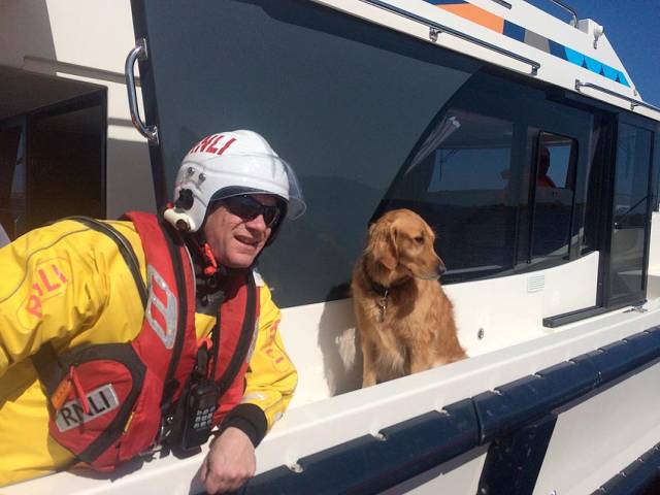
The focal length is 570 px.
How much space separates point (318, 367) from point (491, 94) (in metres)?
1.73

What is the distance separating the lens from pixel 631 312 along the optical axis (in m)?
3.62

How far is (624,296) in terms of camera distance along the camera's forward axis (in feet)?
14.4

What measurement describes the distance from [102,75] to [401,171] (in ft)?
4.45

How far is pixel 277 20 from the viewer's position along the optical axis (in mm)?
2186

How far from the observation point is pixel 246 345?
1.59 metres

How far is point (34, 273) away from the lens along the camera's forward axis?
3.93 ft

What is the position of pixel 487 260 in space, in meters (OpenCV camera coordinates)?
(0.90, 0.07, 3.28)

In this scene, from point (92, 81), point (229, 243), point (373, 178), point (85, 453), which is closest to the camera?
point (85, 453)

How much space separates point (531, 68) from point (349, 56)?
1.29 m

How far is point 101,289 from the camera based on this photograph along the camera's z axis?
1.30 metres

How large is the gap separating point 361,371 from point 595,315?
6.72 feet

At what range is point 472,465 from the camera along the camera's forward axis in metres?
2.22

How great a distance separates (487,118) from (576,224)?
1264mm

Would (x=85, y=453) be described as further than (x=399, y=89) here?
No

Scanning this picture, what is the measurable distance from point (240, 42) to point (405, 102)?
0.91 m

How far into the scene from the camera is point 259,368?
68.4 inches

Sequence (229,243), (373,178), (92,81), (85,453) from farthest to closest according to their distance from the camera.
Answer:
(373,178), (92,81), (229,243), (85,453)

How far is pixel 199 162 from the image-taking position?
5.24 ft

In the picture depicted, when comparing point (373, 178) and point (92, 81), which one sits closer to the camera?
point (92, 81)

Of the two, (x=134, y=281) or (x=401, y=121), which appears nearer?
(x=134, y=281)

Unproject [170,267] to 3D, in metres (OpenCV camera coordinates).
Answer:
(-0.39, 0.05, 1.41)

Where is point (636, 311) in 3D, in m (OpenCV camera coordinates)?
(1.95, 0.41, 3.65)
